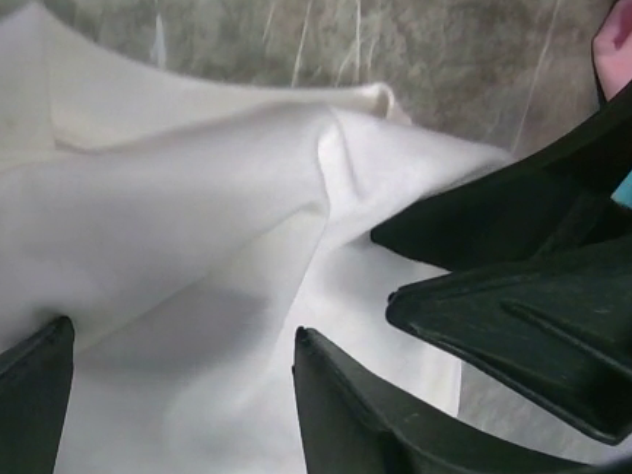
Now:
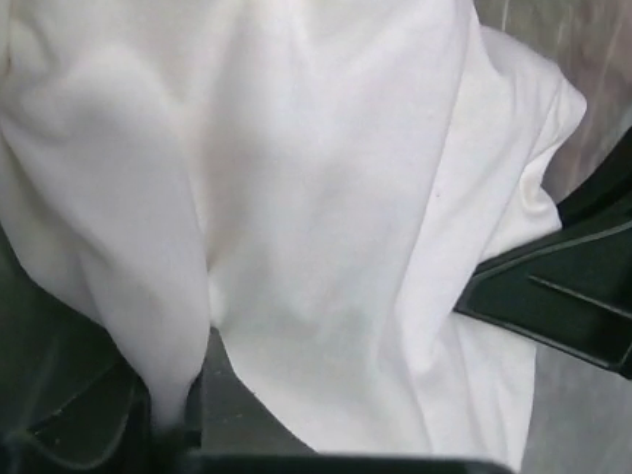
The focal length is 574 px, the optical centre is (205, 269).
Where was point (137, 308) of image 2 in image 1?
out of view
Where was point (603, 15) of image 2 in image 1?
[500, 122]
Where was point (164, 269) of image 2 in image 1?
out of view
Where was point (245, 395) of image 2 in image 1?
on the gripper
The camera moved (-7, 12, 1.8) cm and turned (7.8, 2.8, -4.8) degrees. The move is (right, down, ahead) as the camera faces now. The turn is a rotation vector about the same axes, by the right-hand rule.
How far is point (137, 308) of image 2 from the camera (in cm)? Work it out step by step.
Match in image 1: out of view, so can't triangulate
Depth ≈ 11.3 cm
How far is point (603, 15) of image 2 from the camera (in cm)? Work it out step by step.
Match in image 1: (500, 122)
Lens distortion: too large to triangulate
Depth ≈ 32.3 cm
